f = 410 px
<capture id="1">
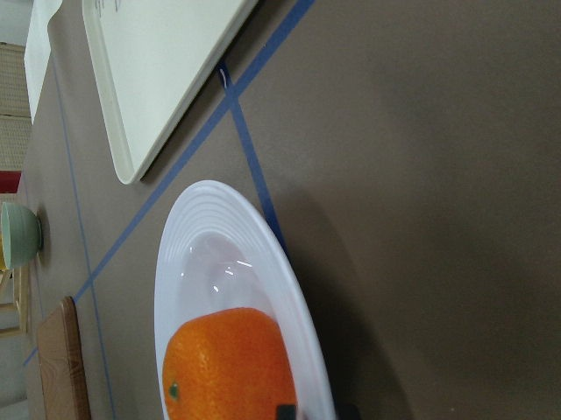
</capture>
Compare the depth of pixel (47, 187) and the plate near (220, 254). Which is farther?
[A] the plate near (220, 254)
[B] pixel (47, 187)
[B] pixel (47, 187)
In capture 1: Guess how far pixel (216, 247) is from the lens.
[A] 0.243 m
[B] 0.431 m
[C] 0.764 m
[A] 0.243 m
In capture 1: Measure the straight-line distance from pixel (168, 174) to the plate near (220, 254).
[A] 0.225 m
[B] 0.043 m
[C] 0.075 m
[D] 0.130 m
[D] 0.130 m
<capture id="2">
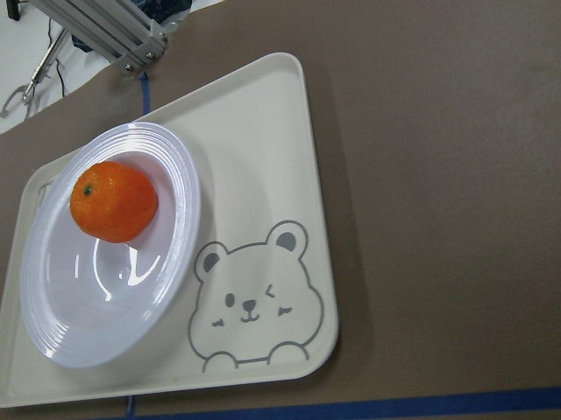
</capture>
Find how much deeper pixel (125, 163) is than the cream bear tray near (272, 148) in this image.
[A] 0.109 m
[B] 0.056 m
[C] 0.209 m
[B] 0.056 m
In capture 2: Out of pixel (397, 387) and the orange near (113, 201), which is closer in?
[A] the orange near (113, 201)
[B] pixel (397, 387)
[B] pixel (397, 387)
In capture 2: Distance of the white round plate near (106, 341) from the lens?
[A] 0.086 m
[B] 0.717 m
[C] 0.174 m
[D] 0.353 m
[D] 0.353 m
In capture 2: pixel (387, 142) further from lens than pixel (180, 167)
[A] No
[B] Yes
[A] No
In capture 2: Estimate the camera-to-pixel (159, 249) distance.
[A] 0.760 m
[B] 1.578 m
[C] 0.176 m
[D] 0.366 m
[D] 0.366 m
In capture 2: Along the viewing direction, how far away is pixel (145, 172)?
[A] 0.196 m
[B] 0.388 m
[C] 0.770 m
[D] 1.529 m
[B] 0.388 m
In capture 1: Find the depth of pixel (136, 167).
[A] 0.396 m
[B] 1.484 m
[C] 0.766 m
[A] 0.396 m
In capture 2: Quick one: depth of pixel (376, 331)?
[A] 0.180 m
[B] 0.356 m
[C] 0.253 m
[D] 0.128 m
[C] 0.253 m
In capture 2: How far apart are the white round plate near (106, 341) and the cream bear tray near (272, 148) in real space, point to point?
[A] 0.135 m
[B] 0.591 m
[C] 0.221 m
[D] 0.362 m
[C] 0.221 m
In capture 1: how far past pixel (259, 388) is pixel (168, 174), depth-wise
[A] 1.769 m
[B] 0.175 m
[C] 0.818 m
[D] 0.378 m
[B] 0.175 m
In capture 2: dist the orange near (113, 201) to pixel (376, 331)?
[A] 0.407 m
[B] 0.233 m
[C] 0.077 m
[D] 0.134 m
[B] 0.233 m
